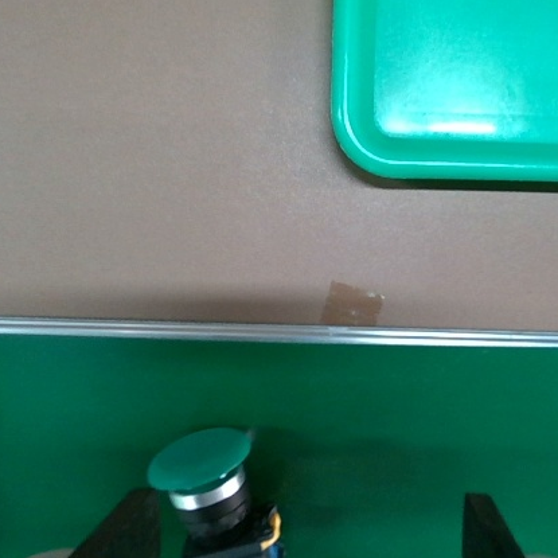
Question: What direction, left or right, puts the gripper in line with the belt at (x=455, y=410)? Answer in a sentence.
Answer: To grasp the belt at (x=455, y=410), the jaws have to slide right.

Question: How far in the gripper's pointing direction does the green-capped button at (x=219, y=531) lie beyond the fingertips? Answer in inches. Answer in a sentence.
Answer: Only counting the approach direction, the green-capped button at (x=219, y=531) is forward of the fingertip plane by 0.9 inches.

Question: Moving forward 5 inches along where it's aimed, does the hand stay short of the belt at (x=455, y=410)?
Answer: no

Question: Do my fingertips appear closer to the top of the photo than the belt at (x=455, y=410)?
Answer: No.

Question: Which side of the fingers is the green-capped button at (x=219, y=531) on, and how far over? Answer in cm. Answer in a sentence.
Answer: Lining my fingers up with the green-capped button at (x=219, y=531) takes a sideways move of 3.7 centimeters left.

